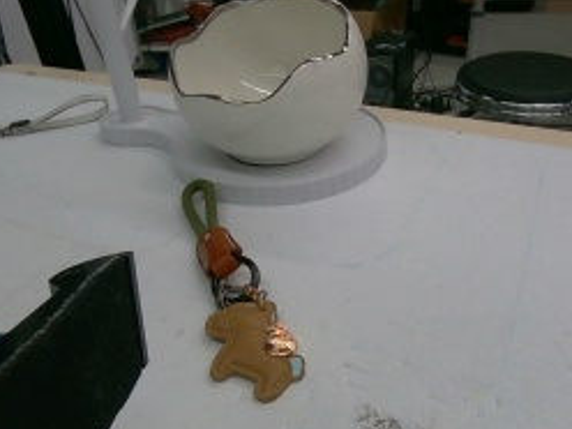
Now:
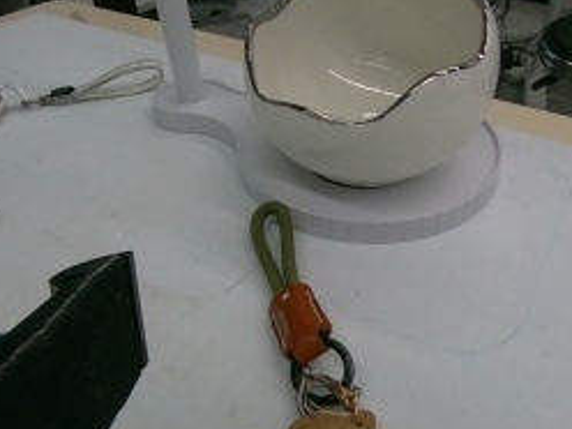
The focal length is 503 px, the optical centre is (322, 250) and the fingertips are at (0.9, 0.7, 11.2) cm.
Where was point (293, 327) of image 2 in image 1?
[212, 253]
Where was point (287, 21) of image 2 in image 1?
[203, 43]
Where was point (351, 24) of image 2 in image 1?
[256, 43]
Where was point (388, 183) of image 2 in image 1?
[293, 159]
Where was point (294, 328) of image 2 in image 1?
[213, 254]
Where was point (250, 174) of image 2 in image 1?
[181, 164]
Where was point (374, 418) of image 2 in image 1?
[275, 306]
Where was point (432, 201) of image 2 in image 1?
[327, 168]
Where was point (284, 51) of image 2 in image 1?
[204, 67]
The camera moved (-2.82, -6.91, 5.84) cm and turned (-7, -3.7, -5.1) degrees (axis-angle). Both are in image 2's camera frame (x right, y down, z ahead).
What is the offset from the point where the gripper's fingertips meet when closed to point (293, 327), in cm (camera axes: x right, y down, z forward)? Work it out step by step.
Same point in image 1: (212, 253)
Lens distortion: small
With the camera's turn undone = (212, 253) rotated by (7, 3.7, 5.1) degrees = (248, 183)
Shift in y = 183 - 327 = -144 px
Pixels from centre = 183 - 250 = -67 px
Depth = (focal length × move down - pixels from centre × move ahead) / shift = (503 × (-6.91) - (-67) × 5.84) / (-144) = (-3475.73 - (-391.28)) / (-144) = -3084.45 / (-144) = 21.4 cm
Right of the camera = (x - centre x) × depth / focal length = (293 - 322) × 21.4 / 503 = -1.2 cm
Down from the camera = (y - centre y) × depth / focal length = (327 - 250) × 21.4 / 503 = 3.3 cm
From the fingertips = (right, down, depth) - fingertips = (-1.2, 3.3, 21.4) - (0.9, 0.7, 11.2) = (-2.1, 2.6, 10.2) cm
Is that point where the fingertips would close? no
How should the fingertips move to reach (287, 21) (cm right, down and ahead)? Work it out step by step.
Same point in image 1: (203, 43)
Lens distortion: small
With the camera's turn undone = (203, 43) rotated by (7, 3.7, 5.1) degrees = (253, -39)
Shift in y = -39 - 21 = -60 px
Pixels from centre = -39 - 250 = -289 px
Depth = (focal length × move down - pixels from centre × move ahead) / shift = (503 × (-6.91) - (-289) × 5.84) / (-60) = (-3475.73 - (-1687.76)) / (-60) = -1787.97 / (-60) = 29.8 cm
Right of the camera = (x - centre x) × depth / focal length = (287 - 322) × 29.8 / 503 = -2.1 cm
Down from the camera = (y - centre y) × depth / focal length = (21 - 250) × 29.8 / 503 = -13.6 cm
From the fingertips = (right, down, depth) - fingertips = (-2.1, -13.6, 29.8) - (0.9, 0.7, 11.2) = (-3.0, -14.3, 18.6) cm
Is that point where the fingertips would close? no
